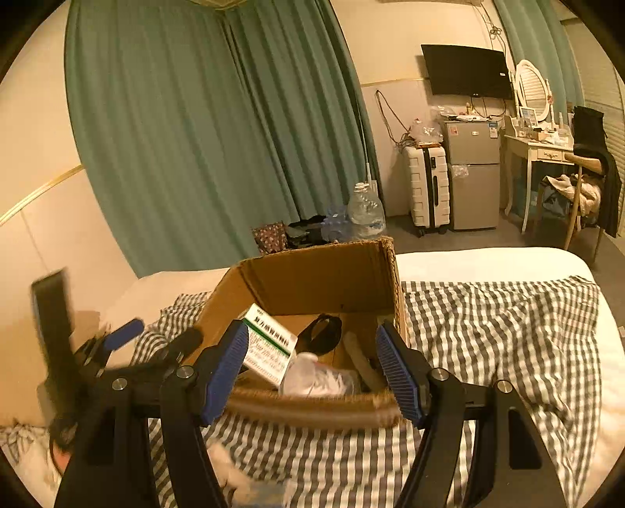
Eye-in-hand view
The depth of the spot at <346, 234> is 167.2 centimeters.
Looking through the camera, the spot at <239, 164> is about 167.2 centimeters away.
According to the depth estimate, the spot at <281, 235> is 194.7 centimeters from the camera.
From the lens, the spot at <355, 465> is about 21.7 centimeters away.
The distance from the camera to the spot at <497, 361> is 24.5 centimeters.
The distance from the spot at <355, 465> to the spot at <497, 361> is 23.9 centimeters.
